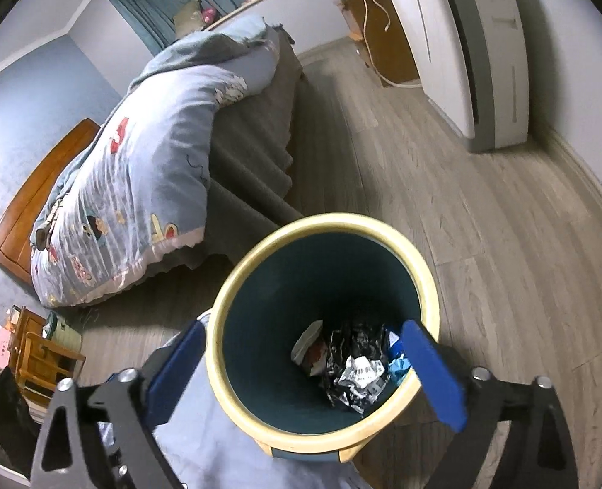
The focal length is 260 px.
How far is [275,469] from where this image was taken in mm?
183

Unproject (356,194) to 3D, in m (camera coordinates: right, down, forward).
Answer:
(0.154, -0.140, 0.689)

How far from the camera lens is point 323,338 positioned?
1.428 ft

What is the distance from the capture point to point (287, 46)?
1.276 m

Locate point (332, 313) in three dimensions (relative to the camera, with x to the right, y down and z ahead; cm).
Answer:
(5.5, 11.8, 42.6)

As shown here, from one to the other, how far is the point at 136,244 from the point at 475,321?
671 mm

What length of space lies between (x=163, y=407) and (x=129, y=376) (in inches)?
0.63

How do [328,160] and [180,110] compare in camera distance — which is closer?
[180,110]

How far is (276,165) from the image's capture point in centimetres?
61.0

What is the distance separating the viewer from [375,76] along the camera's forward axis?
1.144m

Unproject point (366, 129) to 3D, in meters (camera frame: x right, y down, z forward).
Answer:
(0.240, -0.430, 0.863)

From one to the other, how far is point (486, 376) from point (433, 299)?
141mm

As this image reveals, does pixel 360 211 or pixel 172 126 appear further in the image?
pixel 360 211

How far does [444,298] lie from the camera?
16.79 inches

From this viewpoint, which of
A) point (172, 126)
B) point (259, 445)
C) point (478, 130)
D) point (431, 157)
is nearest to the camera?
point (259, 445)

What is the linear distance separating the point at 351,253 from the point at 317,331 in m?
0.183

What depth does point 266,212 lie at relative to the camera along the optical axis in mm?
482

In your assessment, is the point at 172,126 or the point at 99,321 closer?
the point at 172,126

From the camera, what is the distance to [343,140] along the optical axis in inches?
34.65

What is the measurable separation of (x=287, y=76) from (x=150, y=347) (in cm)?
129.6

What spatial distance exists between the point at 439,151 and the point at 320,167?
15.71 inches

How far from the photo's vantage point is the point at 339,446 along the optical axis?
6.10 inches

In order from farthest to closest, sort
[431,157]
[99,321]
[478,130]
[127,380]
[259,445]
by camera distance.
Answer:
[99,321] > [431,157] > [478,130] > [259,445] > [127,380]
